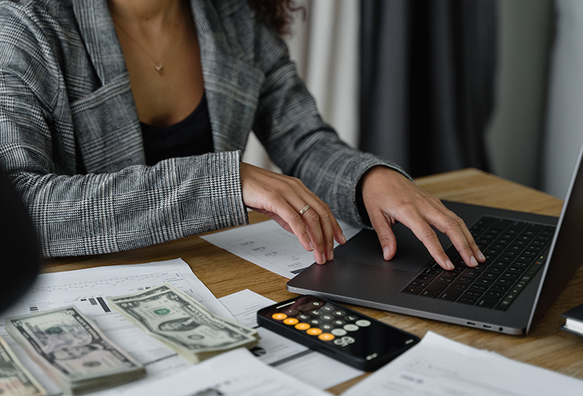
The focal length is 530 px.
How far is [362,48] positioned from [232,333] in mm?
1671

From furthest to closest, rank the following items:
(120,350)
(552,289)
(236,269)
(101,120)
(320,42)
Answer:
1. (320,42)
2. (101,120)
3. (236,269)
4. (552,289)
5. (120,350)

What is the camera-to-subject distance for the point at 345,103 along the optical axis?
204 cm

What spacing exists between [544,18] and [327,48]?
107 centimetres

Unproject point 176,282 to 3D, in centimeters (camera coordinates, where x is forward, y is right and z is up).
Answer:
(68, -15, -11)

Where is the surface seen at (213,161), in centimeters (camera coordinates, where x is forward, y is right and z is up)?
(77, -11, 5)

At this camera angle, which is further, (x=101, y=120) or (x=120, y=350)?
(x=101, y=120)

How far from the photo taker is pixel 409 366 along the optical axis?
48 cm

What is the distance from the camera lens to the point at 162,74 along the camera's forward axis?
1.10m

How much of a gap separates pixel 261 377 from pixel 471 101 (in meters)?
2.00

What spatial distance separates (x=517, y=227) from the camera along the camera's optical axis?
0.85 metres

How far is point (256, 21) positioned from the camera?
117 centimetres

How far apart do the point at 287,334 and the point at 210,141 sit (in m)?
0.64

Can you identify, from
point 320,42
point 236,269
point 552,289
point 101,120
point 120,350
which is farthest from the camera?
point 320,42

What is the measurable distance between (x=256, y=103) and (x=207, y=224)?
41cm

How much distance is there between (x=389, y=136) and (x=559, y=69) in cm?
89

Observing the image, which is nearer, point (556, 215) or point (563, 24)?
point (556, 215)

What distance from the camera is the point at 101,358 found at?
476 millimetres

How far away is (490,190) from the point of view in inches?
44.3

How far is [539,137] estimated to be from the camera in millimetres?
2482

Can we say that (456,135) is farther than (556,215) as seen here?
Yes

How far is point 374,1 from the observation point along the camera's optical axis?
6.36ft

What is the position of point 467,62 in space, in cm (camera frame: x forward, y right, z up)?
(212, 70, 54)
